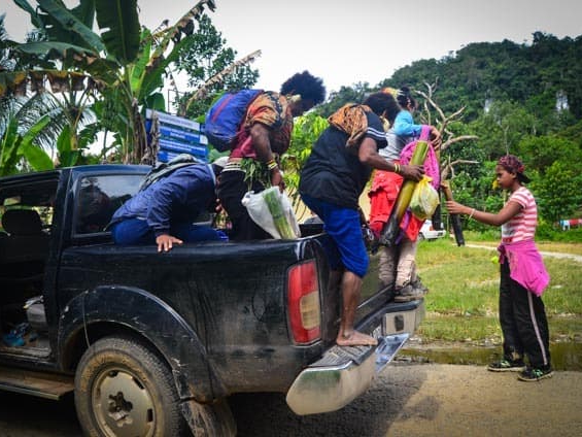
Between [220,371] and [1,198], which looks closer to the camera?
[220,371]

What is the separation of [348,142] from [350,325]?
1.11 meters

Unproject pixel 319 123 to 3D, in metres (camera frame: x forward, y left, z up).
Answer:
(12.98, -0.74, 2.46)

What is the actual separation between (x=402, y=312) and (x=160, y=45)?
7.85 m

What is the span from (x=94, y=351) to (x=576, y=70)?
7691 cm

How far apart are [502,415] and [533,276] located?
3.93 feet

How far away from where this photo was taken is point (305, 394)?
7.89 ft

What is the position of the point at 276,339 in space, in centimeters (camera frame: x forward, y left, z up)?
(249, 7, -60)

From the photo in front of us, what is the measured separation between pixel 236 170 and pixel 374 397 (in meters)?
2.06

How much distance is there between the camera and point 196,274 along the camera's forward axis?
266 centimetres

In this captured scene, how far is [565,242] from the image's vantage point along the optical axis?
999 inches

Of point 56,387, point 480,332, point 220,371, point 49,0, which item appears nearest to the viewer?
point 220,371

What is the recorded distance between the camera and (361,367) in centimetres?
256

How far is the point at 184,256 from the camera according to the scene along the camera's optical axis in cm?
272

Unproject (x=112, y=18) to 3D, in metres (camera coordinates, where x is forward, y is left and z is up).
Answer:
(8.01, 2.84, 3.20)

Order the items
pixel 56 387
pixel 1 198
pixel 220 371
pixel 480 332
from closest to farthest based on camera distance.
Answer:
pixel 220 371 < pixel 56 387 < pixel 1 198 < pixel 480 332

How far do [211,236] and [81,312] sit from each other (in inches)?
40.7

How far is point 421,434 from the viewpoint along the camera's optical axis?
3.24 m

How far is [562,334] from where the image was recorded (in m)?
5.69

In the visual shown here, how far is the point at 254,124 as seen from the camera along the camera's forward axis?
3284 mm

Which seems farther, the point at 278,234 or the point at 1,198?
the point at 1,198

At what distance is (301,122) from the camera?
13.1 metres

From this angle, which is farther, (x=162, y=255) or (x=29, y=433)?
(x=29, y=433)
